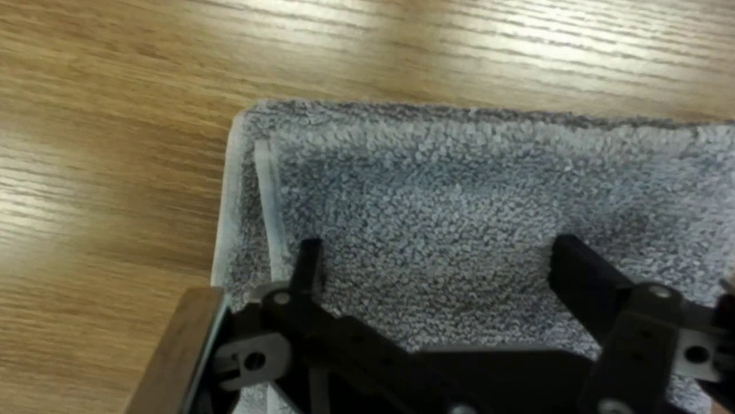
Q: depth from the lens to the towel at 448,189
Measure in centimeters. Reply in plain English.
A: Maybe 15.4 cm.
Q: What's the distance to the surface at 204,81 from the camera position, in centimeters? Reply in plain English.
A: About 15.7 cm.
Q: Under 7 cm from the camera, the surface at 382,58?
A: no
